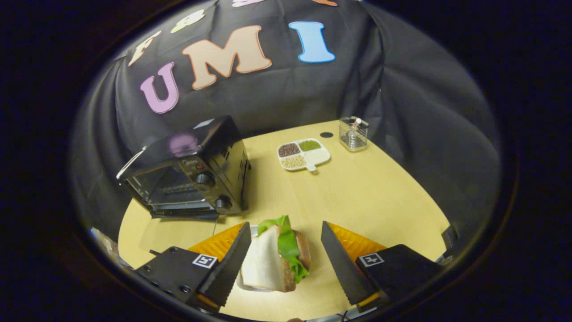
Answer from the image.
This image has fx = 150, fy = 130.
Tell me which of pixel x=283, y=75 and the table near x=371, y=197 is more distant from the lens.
My answer is pixel x=283, y=75.
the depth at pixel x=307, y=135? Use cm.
Roughly 55.4 centimetres from the viewpoint.
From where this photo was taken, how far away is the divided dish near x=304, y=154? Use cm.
It's about 43.4 centimetres away.
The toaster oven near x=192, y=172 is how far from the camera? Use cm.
Its depth is about 20.2 centimetres.
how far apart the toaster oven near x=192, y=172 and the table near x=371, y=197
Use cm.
Somewhere around 36.3 centimetres.
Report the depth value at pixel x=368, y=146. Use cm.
Roughly 42.6 centimetres from the viewpoint.
